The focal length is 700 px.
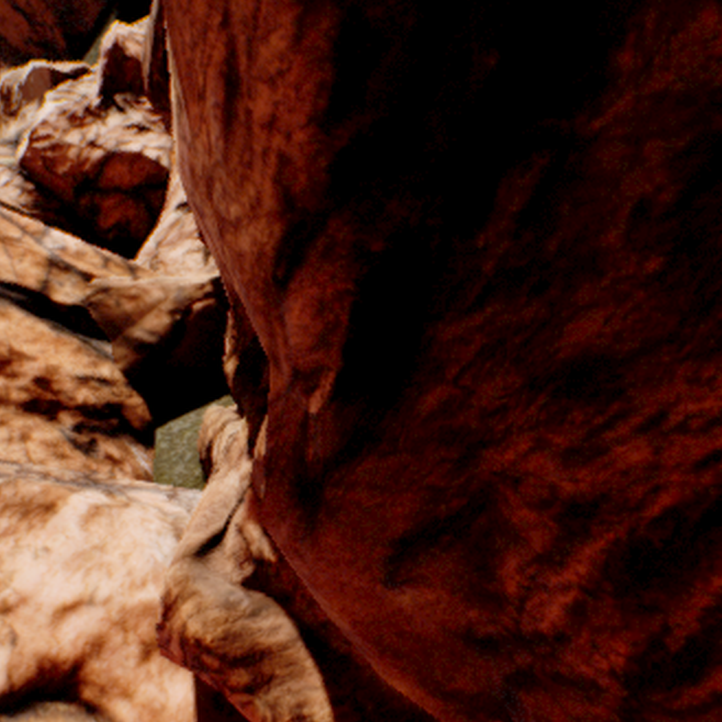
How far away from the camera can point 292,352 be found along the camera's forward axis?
5.25 m

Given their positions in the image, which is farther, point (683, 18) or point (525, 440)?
point (525, 440)

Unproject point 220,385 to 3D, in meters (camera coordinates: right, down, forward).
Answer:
(-4.01, 0.82, 20.79)

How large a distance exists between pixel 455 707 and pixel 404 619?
97cm

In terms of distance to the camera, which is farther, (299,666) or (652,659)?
(299,666)

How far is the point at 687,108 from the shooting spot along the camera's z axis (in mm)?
3413

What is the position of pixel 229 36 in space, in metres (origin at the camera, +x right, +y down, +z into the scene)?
(-0.68, -1.70, 4.12)

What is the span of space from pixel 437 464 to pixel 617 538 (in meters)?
1.38

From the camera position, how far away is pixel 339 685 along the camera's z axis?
719cm

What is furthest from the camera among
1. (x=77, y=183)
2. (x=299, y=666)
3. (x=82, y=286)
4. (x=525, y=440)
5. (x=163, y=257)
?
(x=77, y=183)

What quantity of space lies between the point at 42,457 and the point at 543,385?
49.6 feet

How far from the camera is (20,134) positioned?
63.4 meters

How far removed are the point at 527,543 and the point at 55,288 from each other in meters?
19.8

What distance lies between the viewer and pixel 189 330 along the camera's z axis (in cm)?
2075

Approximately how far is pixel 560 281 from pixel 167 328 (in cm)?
1775

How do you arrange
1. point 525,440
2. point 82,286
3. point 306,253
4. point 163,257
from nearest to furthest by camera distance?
point 525,440 → point 306,253 → point 82,286 → point 163,257

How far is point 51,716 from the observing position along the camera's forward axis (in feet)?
32.6

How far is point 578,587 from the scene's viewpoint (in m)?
3.62

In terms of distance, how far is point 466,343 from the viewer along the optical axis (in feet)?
14.8

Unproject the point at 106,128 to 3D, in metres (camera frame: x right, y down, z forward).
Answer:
(-11.15, -10.00, 33.88)

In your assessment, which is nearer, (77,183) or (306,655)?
(306,655)

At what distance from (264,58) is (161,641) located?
25.6 feet

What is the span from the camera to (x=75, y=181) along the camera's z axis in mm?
33250
